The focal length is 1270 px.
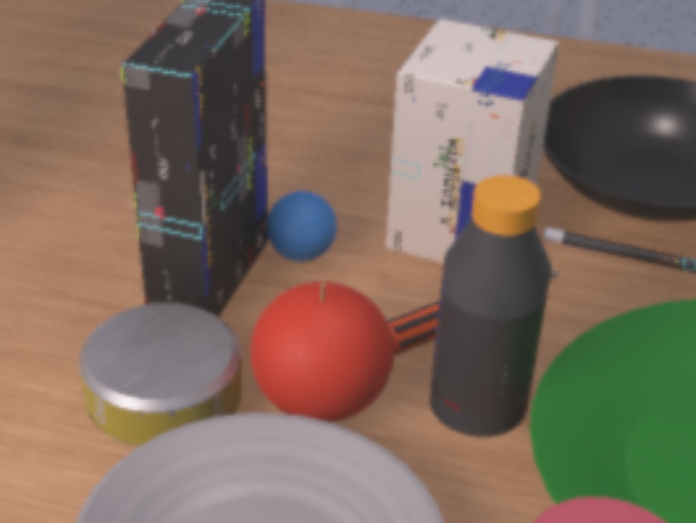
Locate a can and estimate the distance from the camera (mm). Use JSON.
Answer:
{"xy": [158, 371], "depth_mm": 642}

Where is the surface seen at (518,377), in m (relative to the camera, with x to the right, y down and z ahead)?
(0.085, 0.058, 0.642)

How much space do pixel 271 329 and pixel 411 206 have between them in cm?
16.4

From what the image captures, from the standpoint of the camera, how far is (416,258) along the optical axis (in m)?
0.782

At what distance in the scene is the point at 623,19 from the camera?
2500mm

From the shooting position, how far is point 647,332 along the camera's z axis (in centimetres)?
70.4

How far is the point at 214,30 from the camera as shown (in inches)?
25.87

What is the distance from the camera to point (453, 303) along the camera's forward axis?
0.621 meters

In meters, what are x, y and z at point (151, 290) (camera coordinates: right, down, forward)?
(-0.111, 0.016, 0.712)

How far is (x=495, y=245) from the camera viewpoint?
601 mm

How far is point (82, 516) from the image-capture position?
0.576 m

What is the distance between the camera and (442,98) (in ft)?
2.346
